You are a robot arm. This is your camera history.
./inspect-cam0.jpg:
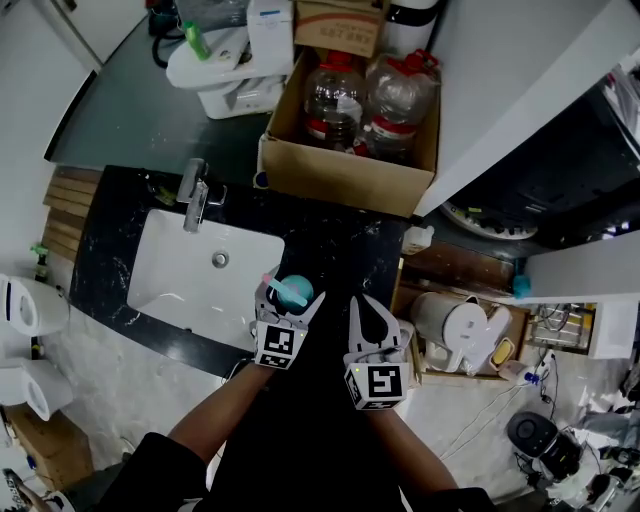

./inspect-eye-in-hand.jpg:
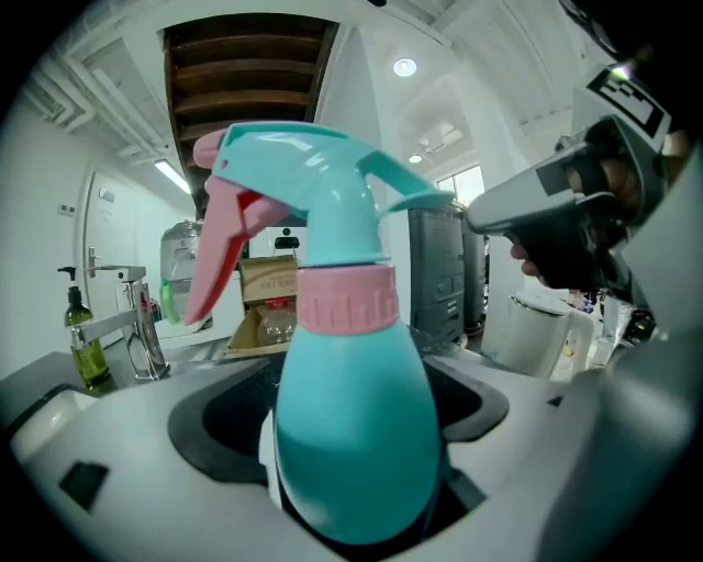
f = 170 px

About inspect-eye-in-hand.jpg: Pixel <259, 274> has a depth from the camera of 83.1 cm.
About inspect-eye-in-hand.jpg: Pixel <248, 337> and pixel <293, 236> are 70.9 cm apart.
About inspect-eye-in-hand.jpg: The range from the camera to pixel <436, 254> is 83.5 cm.
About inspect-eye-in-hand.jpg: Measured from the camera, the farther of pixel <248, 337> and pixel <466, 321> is pixel <466, 321>.
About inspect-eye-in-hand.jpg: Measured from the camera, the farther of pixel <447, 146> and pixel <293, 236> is pixel <447, 146>.
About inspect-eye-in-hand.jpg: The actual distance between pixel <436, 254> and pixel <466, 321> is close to 80.2 cm.
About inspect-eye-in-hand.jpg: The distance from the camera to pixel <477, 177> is 484.8 cm.
